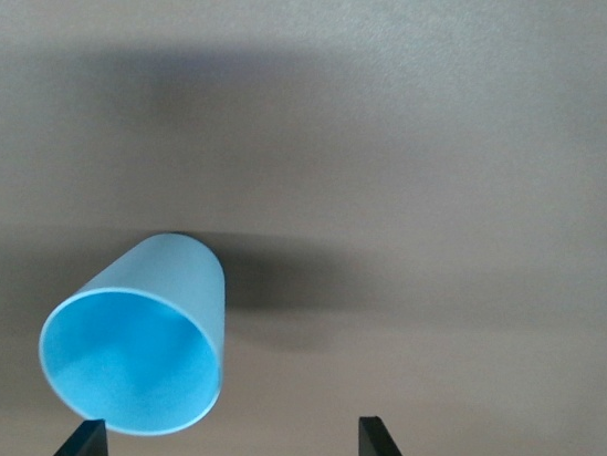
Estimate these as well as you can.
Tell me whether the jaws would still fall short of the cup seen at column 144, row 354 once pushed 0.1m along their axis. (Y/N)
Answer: N
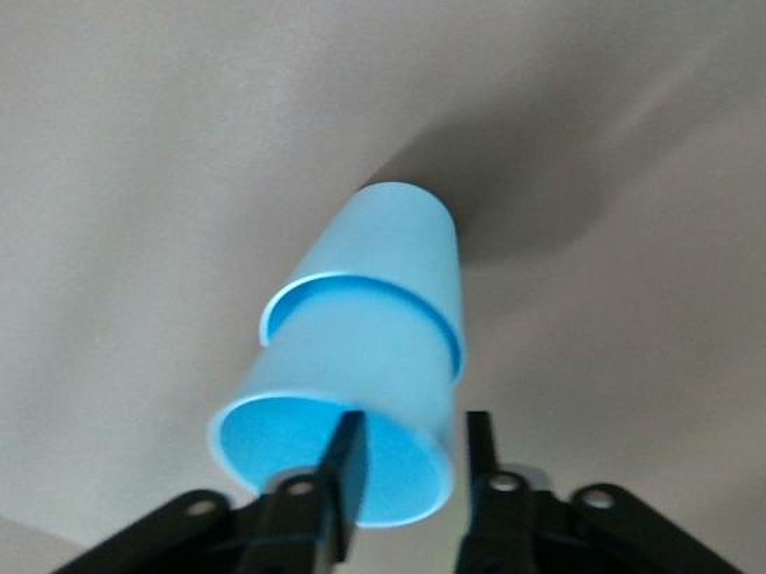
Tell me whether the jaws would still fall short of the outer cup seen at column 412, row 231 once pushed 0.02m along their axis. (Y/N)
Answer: Y
